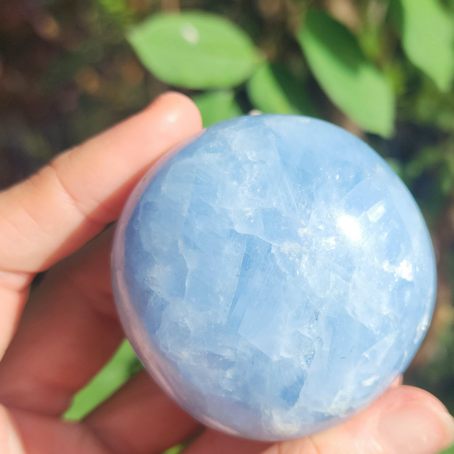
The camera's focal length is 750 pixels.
| range to the spot at pixel (206, 105) | 20.7 cm. |
| range to the blue calcite sphere at (272, 275) | 16.1 cm. |
| range to the spot at pixel (360, 155) | 17.4 cm. |
| range to the spot at pixel (278, 12) | 24.1 cm. |
| range to the spot at pixel (418, 53) | 18.1 cm. |
| Euclidean distance the spot at pixel (278, 12) to the blue calcite sphere at (272, 275) | 11.5 cm. |
